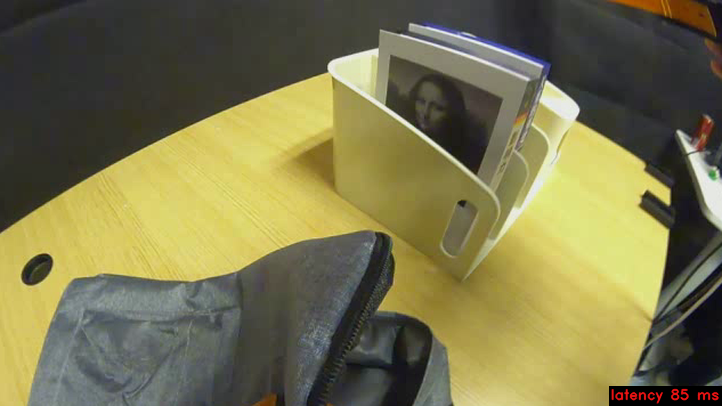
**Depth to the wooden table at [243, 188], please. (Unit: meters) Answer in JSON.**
{"estimate_m": 0.480}

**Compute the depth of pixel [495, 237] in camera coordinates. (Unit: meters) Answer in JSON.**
{"estimate_m": 0.442}

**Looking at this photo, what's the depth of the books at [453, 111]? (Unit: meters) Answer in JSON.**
{"estimate_m": 0.344}

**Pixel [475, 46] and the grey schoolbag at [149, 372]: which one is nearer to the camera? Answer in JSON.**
{"estimate": "grey schoolbag at [149, 372]"}

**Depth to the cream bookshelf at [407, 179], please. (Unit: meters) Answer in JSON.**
{"estimate_m": 0.382}

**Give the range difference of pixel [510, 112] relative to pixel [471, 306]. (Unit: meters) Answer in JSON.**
{"estimate_m": -0.076}

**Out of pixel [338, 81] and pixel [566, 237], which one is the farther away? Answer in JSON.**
{"estimate": "pixel [566, 237]"}

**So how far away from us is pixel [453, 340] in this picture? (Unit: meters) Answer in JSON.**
{"estimate_m": 0.344}

